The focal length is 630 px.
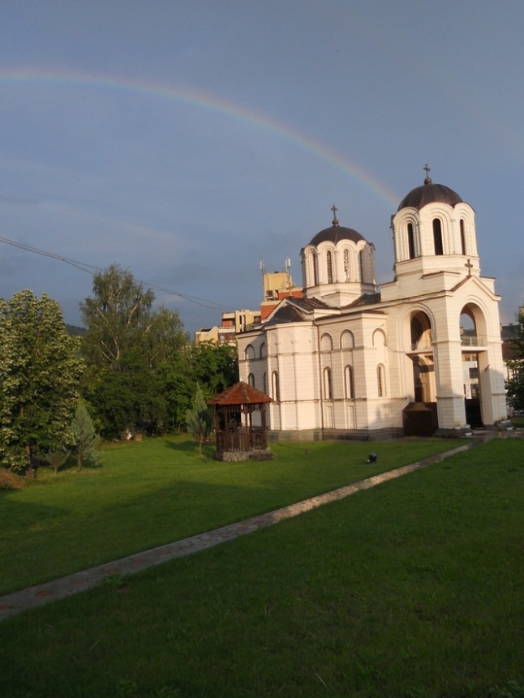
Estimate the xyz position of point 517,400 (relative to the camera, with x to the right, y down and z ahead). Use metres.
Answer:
(12.82, 2.61, 31.48)

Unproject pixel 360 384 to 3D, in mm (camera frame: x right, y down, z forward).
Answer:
(4793, 1729, 30558)

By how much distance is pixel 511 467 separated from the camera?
1573 cm

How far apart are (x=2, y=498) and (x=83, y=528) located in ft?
21.6

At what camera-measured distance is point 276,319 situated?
114 feet

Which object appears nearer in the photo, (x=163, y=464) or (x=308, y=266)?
(x=163, y=464)

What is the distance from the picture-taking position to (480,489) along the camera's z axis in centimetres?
1250

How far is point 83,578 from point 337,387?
78.9ft

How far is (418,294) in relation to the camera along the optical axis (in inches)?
1174

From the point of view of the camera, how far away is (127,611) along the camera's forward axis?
6805mm

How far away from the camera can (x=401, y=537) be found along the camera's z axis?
357 inches

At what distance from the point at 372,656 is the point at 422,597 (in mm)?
1500

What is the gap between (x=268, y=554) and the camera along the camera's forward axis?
873 cm

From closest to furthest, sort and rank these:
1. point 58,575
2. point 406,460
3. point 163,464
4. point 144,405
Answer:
point 58,575 < point 406,460 < point 163,464 < point 144,405

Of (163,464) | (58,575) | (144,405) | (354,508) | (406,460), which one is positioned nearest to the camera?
(58,575)

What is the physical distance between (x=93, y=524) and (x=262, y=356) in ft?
81.0

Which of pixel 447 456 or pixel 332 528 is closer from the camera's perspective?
pixel 332 528

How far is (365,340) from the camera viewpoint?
30378mm

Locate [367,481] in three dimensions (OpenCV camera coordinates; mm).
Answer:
(2708, 3401, 16265)

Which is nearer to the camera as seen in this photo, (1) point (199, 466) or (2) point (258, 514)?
(2) point (258, 514)

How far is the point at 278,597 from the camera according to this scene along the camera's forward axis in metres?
6.87

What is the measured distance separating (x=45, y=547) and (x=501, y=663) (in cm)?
789

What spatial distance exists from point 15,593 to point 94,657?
9.87 ft
